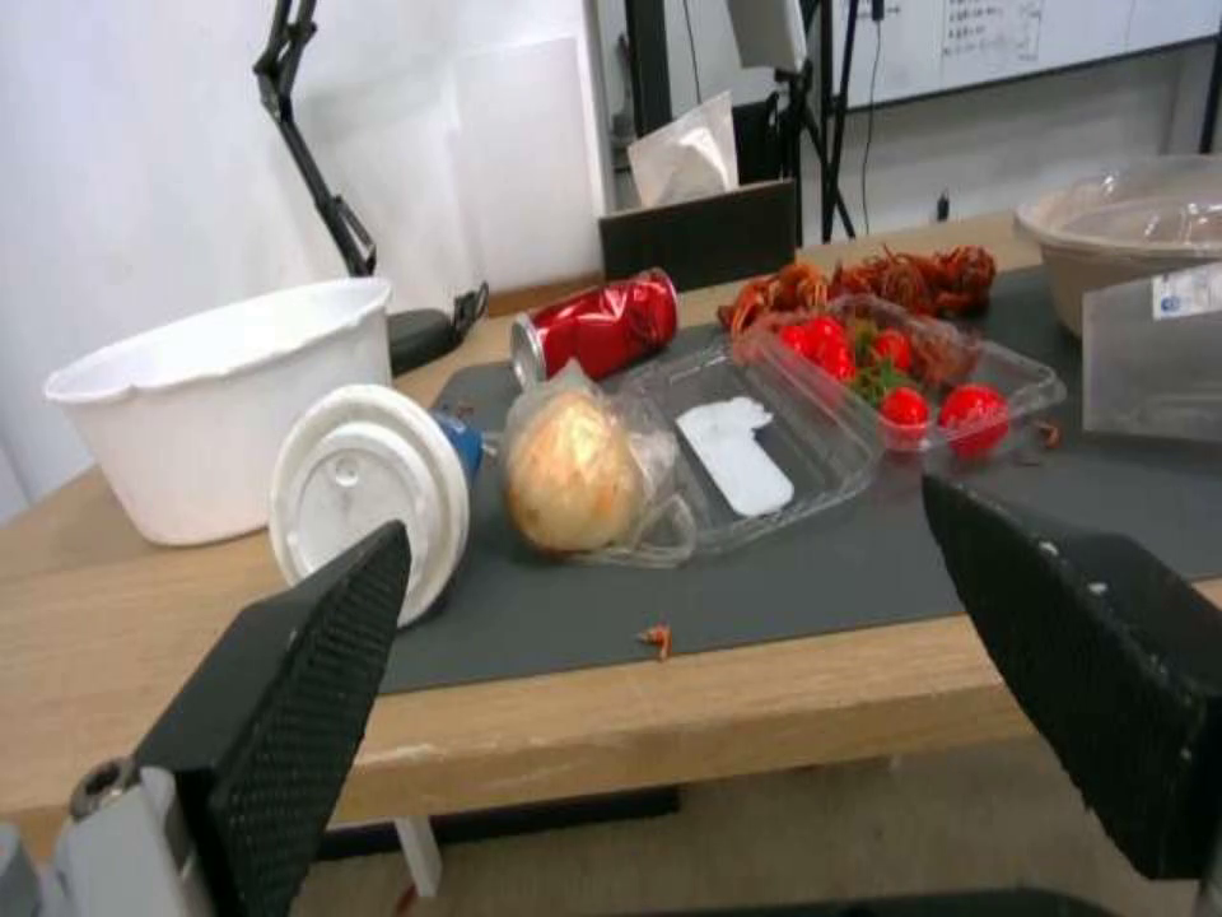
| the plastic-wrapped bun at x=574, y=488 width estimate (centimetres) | 6.9 |
